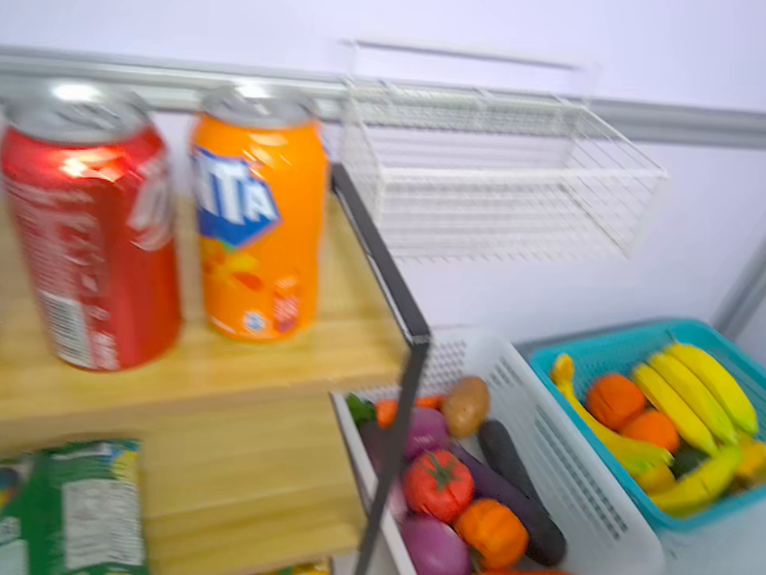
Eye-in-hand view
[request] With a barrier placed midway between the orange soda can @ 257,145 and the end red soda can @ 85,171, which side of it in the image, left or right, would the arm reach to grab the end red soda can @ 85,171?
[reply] left
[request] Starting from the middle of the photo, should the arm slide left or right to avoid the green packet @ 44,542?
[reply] right
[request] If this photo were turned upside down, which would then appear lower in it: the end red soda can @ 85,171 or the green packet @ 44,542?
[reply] the end red soda can
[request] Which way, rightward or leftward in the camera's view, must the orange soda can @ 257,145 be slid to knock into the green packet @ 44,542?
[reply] leftward
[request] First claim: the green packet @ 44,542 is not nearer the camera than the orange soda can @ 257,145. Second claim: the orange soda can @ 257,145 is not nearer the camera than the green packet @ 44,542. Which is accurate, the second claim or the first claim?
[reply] the first claim
